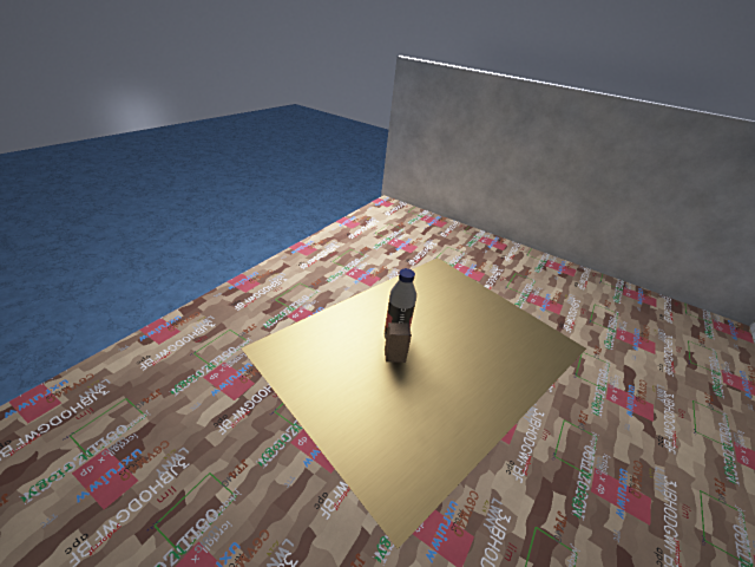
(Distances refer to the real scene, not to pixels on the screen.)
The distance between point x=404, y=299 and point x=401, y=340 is 78mm.
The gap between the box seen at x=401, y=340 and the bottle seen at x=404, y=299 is 16mm.
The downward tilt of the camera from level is 36 deg.
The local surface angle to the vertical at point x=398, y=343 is 0 deg.
